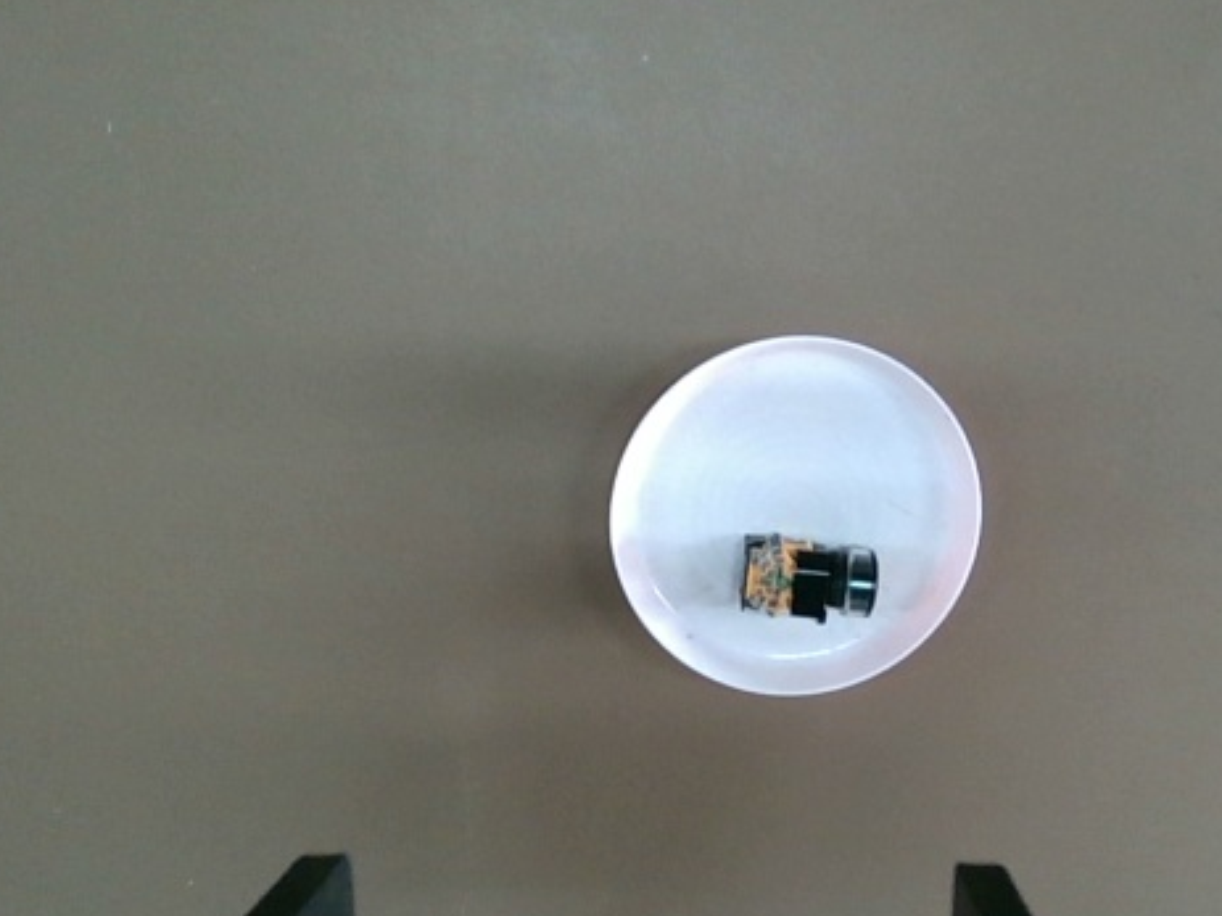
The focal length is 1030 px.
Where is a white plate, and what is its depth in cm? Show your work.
Location: (795, 434)
Edge pixels: (665, 647), (927, 386)
Size in the image = sqrt((927 - 665)^2 + (647 - 386)^2) = 370 px
True size ≈ 18.4 cm
Depth = focal length * true size / size in the image = 1030 * 18.4 / 370 = 51.2 cm
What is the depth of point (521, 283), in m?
0.482
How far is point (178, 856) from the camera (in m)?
0.549
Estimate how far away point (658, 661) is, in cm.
53.9
